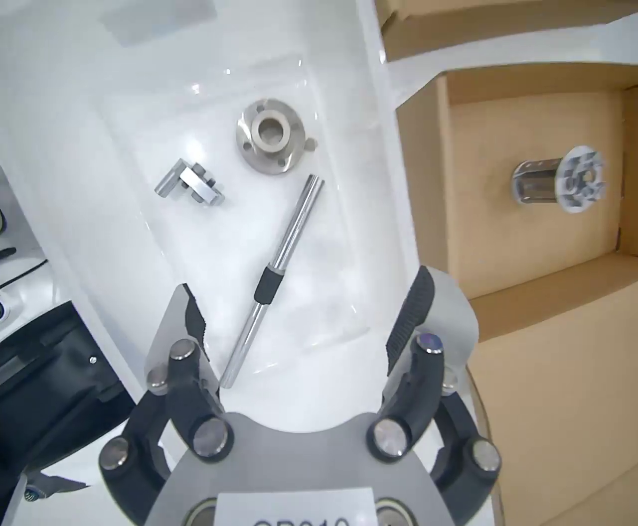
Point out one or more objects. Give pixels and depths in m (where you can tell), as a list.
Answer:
- round flange (270, 135): 0.198 m
- clear plastic tray (379, 164)
- black sleeve (275, 277): 0.222 m
- pin (192, 186): 0.197 m

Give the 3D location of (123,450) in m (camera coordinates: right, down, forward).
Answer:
(-0.052, 0.054, 0.063)

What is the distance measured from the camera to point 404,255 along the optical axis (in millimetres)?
248

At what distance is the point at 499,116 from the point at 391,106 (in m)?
0.114

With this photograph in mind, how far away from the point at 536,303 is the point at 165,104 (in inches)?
14.87

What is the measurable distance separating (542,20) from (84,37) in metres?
0.389

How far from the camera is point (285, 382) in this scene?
259mm

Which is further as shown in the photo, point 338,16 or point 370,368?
point 370,368

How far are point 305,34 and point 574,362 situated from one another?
38.8 centimetres

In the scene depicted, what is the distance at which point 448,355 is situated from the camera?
79 mm

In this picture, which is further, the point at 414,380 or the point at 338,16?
the point at 338,16

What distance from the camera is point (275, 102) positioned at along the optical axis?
20.0 centimetres

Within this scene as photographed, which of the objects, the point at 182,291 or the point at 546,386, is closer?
the point at 182,291

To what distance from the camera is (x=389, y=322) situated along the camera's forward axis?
262 mm

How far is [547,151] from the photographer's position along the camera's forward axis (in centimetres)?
23.8

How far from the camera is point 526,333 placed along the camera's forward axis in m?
0.200

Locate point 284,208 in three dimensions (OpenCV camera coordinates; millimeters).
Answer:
(-25, -42, 222)

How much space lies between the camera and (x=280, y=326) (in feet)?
0.807
